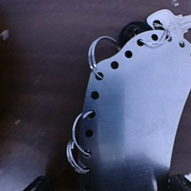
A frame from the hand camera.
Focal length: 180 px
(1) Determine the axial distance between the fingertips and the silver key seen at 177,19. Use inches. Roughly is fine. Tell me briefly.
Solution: About 2 in.
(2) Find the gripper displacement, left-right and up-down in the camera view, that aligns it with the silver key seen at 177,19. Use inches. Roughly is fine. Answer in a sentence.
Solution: It needs 2 in right and 3 in up.
